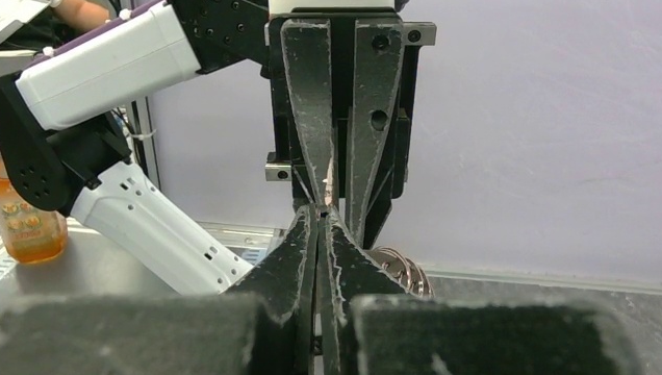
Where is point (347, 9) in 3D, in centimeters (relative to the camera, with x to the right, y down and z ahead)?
(0.7, -8.1, 20.2)

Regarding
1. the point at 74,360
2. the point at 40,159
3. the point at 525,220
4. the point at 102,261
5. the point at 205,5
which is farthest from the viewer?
the point at 525,220

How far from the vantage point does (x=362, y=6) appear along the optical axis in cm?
20.3

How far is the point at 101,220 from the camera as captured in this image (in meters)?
0.414

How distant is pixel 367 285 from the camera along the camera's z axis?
84 millimetres

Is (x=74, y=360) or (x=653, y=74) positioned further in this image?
(x=653, y=74)

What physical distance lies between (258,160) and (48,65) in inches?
15.86

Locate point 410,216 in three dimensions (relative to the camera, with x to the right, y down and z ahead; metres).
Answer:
(0.133, 0.047, 0.760)

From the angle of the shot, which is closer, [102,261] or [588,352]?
[588,352]

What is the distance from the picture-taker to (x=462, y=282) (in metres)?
0.708

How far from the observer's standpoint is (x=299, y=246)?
0.107 meters

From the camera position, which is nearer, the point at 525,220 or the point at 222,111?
the point at 222,111

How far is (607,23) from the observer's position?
58.2cm

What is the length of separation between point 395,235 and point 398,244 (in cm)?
1.8

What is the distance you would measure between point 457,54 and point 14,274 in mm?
723

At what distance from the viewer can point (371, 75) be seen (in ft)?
0.631

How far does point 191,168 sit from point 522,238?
566 millimetres

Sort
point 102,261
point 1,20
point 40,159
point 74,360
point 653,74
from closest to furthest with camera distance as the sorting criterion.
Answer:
point 74,360 → point 40,159 → point 1,20 → point 653,74 → point 102,261

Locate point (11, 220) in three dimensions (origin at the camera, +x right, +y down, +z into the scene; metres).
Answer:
(-0.456, 0.047, 0.635)

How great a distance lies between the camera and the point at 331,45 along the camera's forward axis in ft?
0.632

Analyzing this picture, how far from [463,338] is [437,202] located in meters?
0.729

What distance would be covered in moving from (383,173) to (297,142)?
0.045 meters

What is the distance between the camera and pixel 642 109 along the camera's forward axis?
2.086 feet
